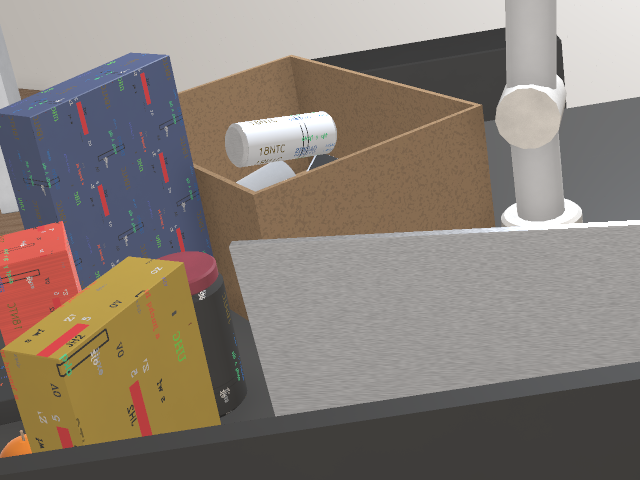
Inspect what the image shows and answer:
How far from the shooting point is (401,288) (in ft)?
3.024

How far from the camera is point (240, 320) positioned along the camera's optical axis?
130.2 centimetres

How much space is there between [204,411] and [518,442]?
0.338m

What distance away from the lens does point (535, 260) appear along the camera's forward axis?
2.896 feet

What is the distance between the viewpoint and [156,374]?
93.9 centimetres

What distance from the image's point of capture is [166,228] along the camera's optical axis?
125.0 cm

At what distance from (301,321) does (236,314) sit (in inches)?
14.38

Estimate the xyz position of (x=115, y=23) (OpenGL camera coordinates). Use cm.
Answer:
(-85.3, 90.3, -491.5)

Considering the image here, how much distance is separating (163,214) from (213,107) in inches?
14.25

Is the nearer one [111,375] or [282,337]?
[111,375]

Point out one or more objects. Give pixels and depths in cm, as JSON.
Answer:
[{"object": "laptop", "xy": [437, 309], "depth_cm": 92.6}]

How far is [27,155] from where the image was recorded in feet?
3.668

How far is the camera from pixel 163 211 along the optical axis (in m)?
1.243

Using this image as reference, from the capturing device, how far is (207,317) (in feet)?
3.545

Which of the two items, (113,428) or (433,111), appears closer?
(113,428)

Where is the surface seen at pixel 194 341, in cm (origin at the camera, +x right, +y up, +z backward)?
(-10.4, -8.4, -98.1)

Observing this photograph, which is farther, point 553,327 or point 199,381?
point 199,381

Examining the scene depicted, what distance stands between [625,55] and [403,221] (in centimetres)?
249.7
